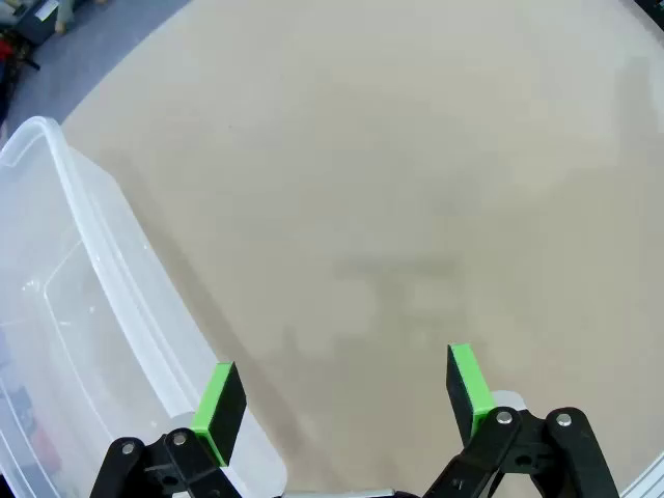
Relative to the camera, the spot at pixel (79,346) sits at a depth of 0.283 metres.
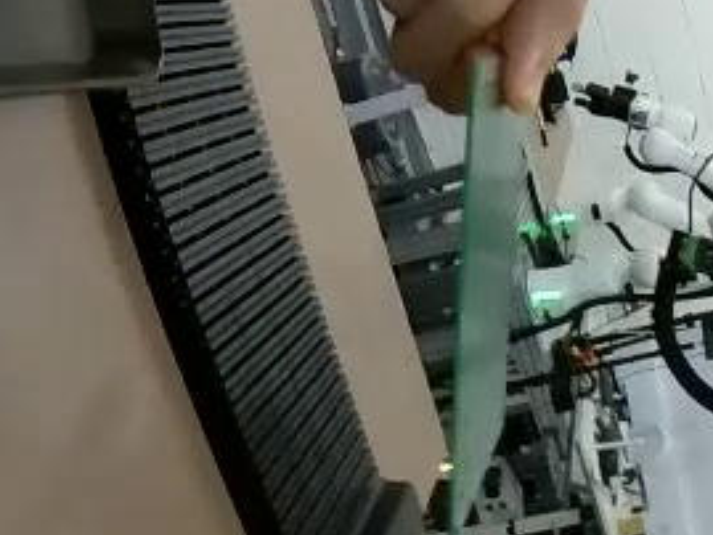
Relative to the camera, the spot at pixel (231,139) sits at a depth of 0.631 metres.
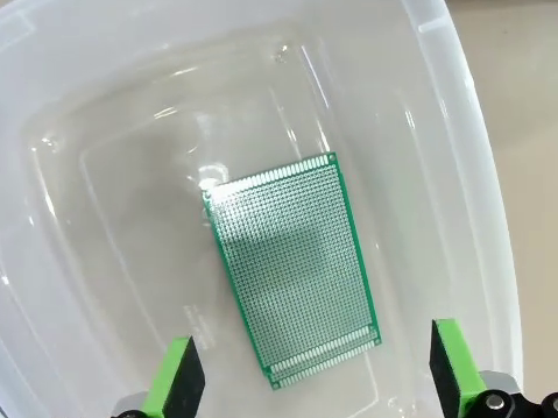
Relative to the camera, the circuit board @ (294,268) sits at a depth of 0.251 metres.
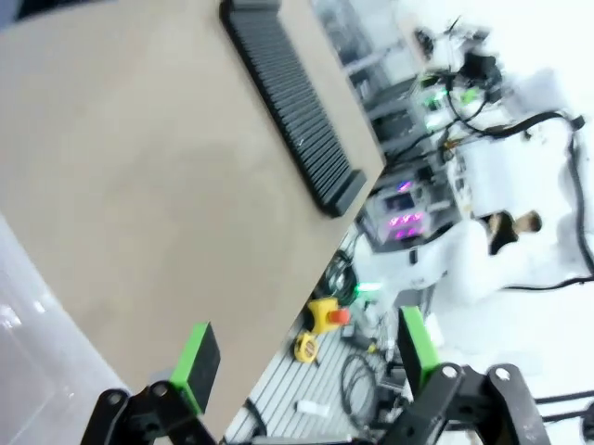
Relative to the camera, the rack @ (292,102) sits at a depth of 0.639 metres.
